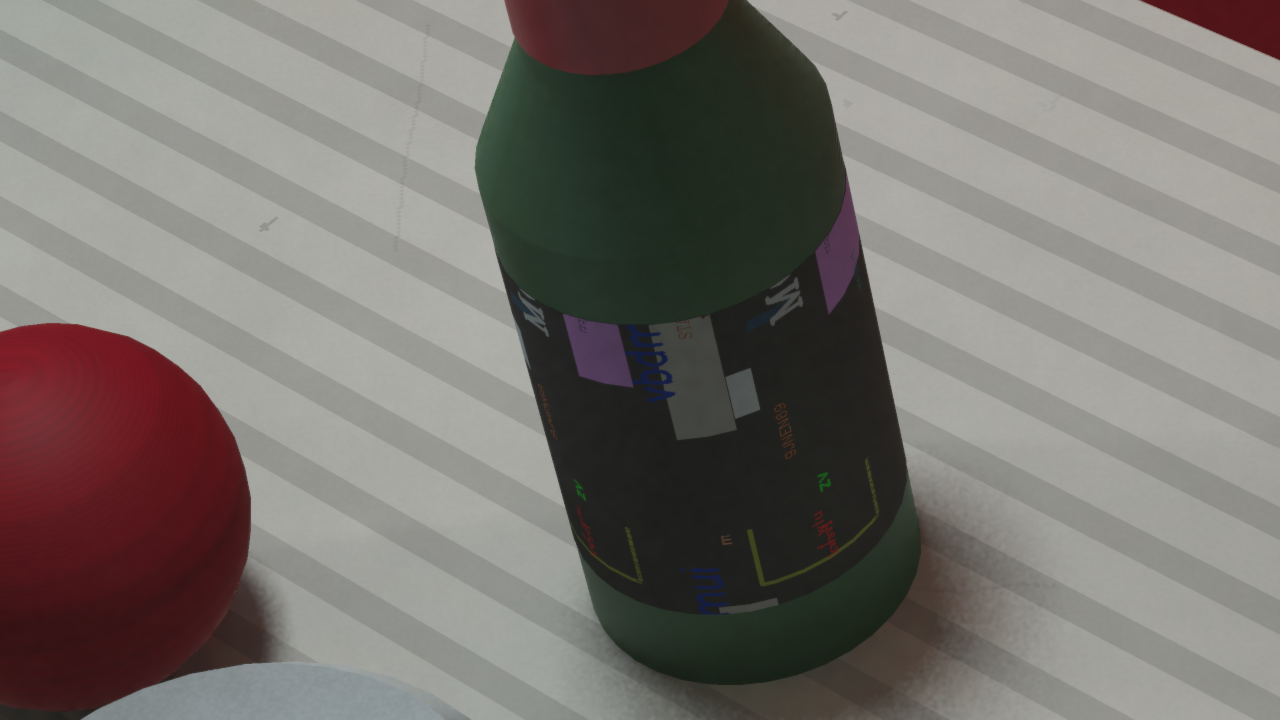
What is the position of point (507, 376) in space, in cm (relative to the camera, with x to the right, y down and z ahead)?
(-2.1, 0.3, 79.2)

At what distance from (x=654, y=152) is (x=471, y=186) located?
15.5 centimetres

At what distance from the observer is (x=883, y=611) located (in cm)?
73.7

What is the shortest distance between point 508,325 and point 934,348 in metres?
0.069

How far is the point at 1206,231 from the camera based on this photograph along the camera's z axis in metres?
0.786

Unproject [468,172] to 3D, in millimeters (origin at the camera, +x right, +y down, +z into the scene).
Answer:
(-28, -31, 829)

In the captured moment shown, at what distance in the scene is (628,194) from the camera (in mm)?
675

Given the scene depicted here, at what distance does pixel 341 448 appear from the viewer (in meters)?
0.787

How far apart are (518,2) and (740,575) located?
9.7 cm

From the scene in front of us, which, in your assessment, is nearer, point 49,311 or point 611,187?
point 611,187

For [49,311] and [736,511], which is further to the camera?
[49,311]

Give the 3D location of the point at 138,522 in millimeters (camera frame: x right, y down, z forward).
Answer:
(-71, 23, 720)

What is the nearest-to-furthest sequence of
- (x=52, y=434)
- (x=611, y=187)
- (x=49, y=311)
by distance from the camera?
(x=611, y=187) < (x=52, y=434) < (x=49, y=311)

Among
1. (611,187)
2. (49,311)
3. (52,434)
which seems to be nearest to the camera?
(611,187)

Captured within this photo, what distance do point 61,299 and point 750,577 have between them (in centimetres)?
15.7

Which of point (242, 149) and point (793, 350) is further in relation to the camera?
point (242, 149)

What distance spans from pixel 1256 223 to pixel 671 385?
0.431ft

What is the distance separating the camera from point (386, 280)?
2.668ft

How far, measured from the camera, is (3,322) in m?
0.823

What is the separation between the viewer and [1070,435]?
0.759 meters

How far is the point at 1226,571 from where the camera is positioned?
28.88 inches

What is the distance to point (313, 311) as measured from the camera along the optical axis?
0.811 metres

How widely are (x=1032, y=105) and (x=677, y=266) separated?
0.151m
